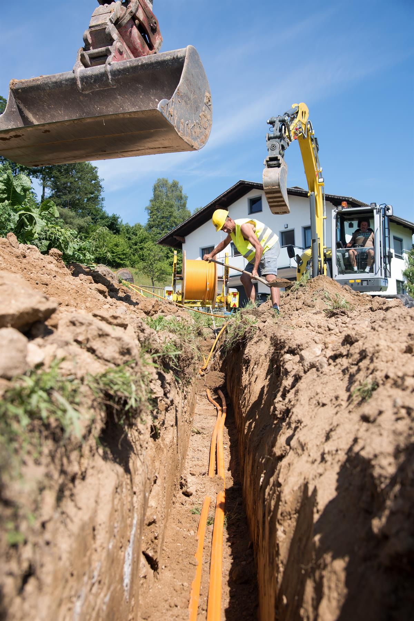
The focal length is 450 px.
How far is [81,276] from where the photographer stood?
17.6 feet

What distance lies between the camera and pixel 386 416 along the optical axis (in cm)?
224

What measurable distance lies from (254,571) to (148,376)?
1.77m

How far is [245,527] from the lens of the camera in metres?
4.18

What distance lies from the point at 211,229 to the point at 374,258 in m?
19.4

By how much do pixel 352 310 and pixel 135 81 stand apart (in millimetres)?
3722

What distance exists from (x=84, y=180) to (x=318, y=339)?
138 feet

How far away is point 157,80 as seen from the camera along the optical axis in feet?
17.1

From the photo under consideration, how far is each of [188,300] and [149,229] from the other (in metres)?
50.6

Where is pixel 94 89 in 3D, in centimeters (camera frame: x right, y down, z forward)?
(-132, -260, 535)

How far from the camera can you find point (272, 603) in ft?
8.40

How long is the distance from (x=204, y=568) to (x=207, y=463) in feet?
6.35

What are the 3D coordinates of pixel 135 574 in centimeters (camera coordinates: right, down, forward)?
(-44, 162, 279)

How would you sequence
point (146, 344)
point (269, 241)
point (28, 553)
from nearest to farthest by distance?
point (28, 553), point (146, 344), point (269, 241)

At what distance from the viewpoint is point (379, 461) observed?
1.95 meters

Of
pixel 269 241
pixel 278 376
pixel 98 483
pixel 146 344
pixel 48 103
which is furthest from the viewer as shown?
pixel 269 241

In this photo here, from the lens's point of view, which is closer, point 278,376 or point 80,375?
point 80,375

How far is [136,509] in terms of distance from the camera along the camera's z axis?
2812 mm

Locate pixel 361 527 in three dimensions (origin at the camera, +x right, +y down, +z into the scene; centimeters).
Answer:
(65, 91, 190)

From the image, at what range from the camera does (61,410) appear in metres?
1.98

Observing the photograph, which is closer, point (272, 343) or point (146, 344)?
point (146, 344)

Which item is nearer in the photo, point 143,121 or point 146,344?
point 146,344

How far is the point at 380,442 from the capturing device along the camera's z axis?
6.73 ft
